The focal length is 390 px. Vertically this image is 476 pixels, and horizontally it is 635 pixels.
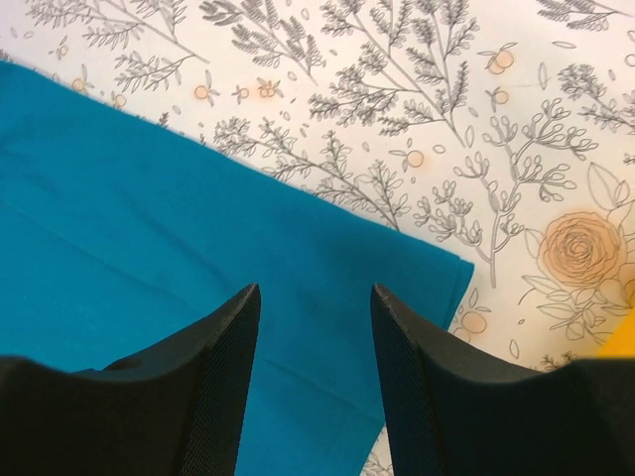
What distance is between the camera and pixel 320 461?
0.721 ft

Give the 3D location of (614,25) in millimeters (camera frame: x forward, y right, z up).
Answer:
(196, 151, 110)

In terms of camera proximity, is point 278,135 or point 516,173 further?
point 278,135

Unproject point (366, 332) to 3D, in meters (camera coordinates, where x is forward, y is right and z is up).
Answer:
(0.216, 0.027, -0.050)

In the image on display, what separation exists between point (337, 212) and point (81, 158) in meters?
0.170

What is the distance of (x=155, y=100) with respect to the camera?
243mm

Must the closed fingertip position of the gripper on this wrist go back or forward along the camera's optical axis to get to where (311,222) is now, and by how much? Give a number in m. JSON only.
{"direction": "forward", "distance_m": 0.072}

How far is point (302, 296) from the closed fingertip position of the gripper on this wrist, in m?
0.075

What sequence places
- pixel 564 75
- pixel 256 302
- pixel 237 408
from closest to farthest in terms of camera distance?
pixel 237 408 < pixel 256 302 < pixel 564 75

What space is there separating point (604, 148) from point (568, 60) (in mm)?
49

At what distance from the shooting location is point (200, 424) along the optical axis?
7.6 cm

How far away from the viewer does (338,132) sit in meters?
0.221

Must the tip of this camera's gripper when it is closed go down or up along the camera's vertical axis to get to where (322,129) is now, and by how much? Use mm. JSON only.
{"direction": "up", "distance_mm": 84}

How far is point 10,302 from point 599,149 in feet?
1.203

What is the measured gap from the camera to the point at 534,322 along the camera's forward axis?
0.201 metres

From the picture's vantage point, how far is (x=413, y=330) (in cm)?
9.6

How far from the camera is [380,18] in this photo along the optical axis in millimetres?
218

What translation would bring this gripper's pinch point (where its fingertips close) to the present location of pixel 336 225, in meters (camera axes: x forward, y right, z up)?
(0.070, 0.012, 0.029)

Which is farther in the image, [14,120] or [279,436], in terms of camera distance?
[14,120]

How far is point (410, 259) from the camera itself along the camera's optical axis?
0.211 m

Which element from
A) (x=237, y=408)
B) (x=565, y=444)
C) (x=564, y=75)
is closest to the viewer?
(x=565, y=444)

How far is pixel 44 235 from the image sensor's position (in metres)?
0.254

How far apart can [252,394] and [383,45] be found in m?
0.213

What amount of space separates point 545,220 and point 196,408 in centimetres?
19.5

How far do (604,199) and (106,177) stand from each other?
0.936ft

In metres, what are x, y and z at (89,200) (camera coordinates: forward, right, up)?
(0.248, -0.146, 0.027)

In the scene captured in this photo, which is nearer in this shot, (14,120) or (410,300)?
(410,300)
